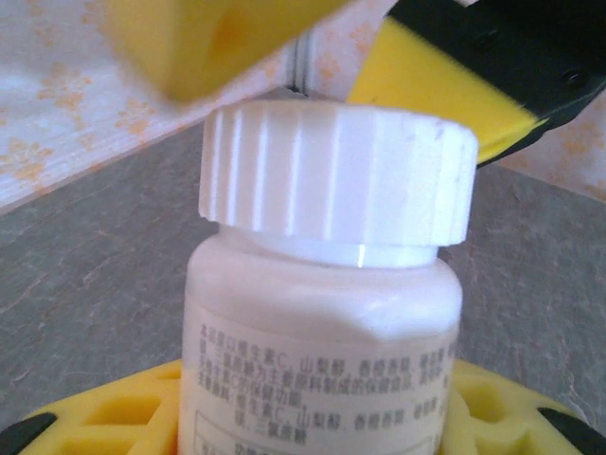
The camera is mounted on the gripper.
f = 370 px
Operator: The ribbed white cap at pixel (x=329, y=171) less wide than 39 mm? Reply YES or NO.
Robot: YES
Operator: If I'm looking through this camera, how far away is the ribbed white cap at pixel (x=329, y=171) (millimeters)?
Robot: About 47 mm
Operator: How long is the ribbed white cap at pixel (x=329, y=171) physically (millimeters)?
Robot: About 42 mm
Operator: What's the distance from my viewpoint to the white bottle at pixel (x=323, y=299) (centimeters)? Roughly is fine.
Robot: About 5 cm
